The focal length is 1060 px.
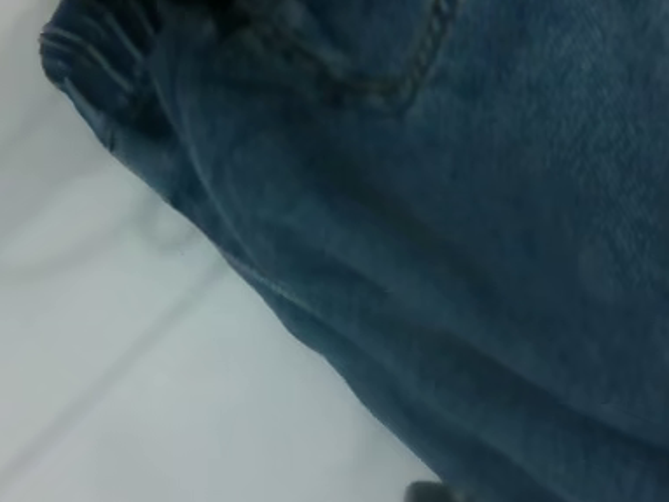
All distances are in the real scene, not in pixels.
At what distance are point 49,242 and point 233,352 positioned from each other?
0.074m

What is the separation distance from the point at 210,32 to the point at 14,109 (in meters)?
0.102

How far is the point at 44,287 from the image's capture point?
31.9 cm

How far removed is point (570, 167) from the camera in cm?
24.0

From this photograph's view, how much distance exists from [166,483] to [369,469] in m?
0.056

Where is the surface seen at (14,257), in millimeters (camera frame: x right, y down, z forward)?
(-98, 2, 326)

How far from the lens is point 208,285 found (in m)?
0.301

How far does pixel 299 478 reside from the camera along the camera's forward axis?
274mm

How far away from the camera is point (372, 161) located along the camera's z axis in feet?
0.846

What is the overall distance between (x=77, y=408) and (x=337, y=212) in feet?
0.335

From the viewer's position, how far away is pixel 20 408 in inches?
12.07

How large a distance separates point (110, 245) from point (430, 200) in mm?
111

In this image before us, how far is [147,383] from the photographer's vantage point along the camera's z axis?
0.296m

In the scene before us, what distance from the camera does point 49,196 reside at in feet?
1.083

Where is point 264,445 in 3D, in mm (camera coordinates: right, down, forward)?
(-18, 51, 279)

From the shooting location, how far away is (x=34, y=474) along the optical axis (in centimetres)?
29.8

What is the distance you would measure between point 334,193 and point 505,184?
41 mm

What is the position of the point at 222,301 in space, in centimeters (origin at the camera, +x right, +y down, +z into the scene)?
(-3.1, 1.4, 29.8)
